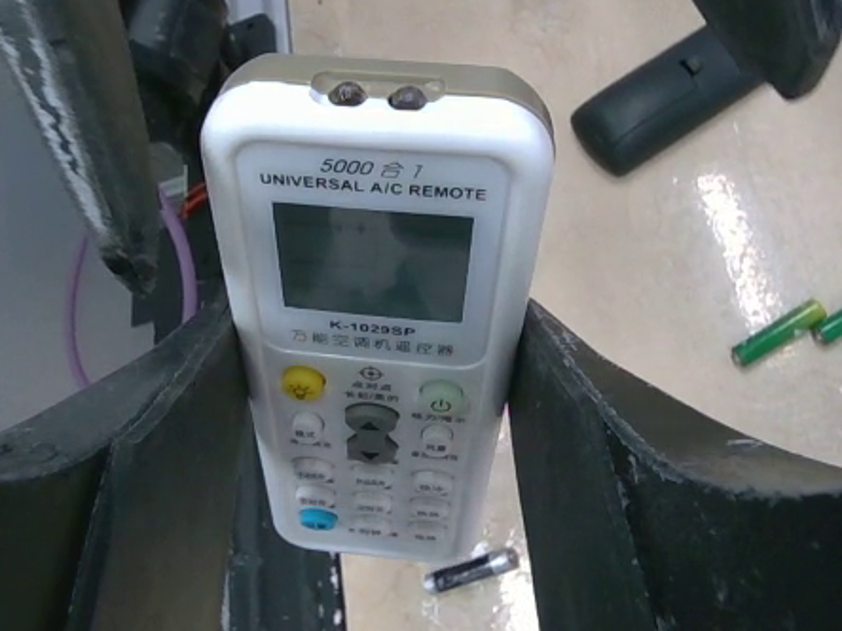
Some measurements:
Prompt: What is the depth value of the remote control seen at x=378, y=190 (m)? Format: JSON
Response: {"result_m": 0.102}

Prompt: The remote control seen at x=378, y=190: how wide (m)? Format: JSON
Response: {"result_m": 0.046}

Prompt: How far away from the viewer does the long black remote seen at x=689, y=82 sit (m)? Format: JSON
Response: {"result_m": 0.388}

